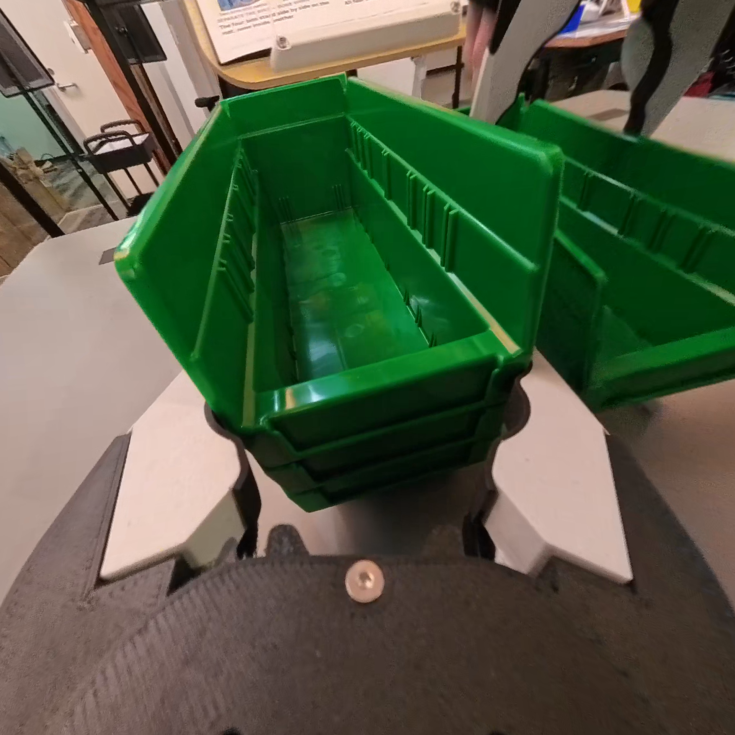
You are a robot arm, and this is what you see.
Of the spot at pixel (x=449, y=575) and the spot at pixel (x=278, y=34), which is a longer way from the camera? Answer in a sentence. Comparing the spot at pixel (x=449, y=575) with the spot at pixel (x=278, y=34), the object at greater depth is the spot at pixel (x=278, y=34).
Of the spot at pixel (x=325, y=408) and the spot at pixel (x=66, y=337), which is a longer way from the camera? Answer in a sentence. Comparing the spot at pixel (x=325, y=408) with the spot at pixel (x=66, y=337), the object at greater depth is the spot at pixel (x=66, y=337).
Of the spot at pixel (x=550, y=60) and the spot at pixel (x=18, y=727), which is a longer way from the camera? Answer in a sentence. Comparing the spot at pixel (x=550, y=60) with the spot at pixel (x=18, y=727), the object at greater depth is the spot at pixel (x=550, y=60).
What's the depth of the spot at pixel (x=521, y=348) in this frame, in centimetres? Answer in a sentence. The distance from the camera to the spot at pixel (x=521, y=348) comes out to 10.0 cm.
